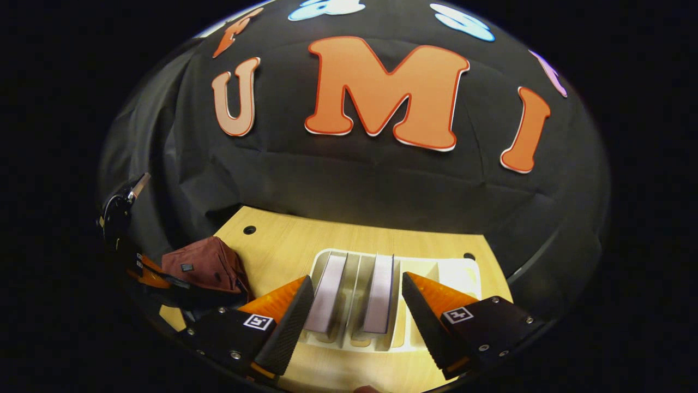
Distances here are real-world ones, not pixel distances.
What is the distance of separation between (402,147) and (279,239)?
50.8 centimetres

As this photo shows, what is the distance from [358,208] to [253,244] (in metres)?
0.397

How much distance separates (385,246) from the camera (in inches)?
21.40

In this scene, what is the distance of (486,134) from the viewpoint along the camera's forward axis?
0.275 m

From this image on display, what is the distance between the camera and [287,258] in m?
0.499

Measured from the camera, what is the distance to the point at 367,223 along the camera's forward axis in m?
0.596

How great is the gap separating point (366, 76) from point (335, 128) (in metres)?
0.156

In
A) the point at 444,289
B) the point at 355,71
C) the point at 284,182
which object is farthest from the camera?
the point at 284,182

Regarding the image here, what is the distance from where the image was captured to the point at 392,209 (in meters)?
0.528

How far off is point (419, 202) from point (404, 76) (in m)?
0.378

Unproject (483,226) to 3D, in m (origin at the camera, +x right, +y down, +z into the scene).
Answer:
(0.481, 0.105, 0.493)

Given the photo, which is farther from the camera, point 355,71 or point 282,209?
point 282,209

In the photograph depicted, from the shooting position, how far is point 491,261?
0.437 metres

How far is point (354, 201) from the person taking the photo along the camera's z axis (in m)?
0.536

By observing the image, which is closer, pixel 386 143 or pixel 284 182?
pixel 386 143

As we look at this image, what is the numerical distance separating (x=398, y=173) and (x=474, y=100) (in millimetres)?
280

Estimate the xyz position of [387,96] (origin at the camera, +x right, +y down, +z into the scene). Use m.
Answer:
(0.074, -0.236, 0.287)

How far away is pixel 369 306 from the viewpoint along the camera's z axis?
6.95 inches

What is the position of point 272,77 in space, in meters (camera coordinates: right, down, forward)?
(-0.196, -0.353, 0.302)

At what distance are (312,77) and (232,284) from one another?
1.844 ft

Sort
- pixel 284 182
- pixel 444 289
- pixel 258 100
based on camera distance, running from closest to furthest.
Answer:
pixel 444 289, pixel 258 100, pixel 284 182

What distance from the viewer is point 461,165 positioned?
0.352 m
